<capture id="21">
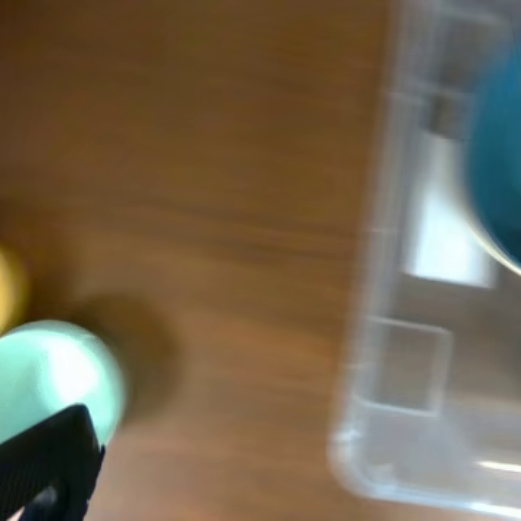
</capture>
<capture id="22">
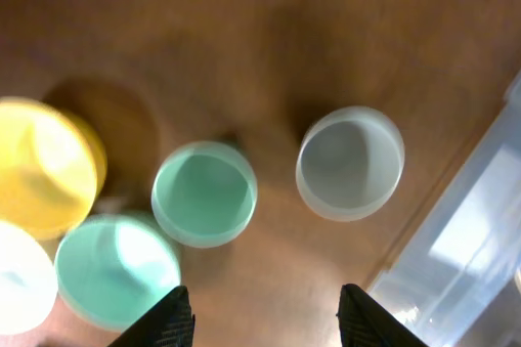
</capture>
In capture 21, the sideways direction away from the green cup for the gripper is right.
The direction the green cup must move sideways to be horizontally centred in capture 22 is right.
